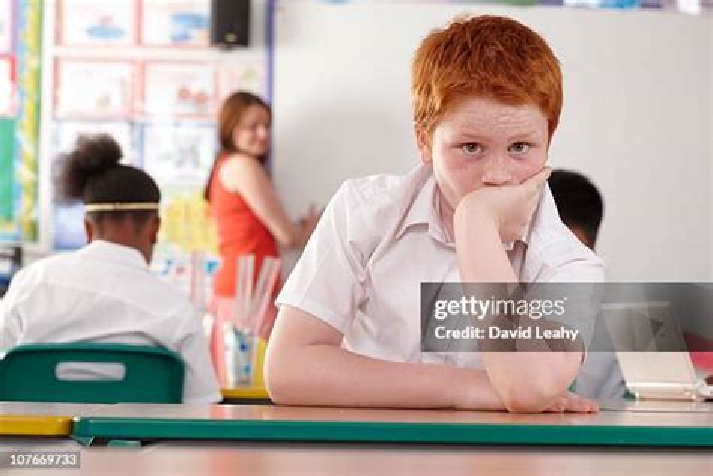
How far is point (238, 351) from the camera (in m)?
3.044
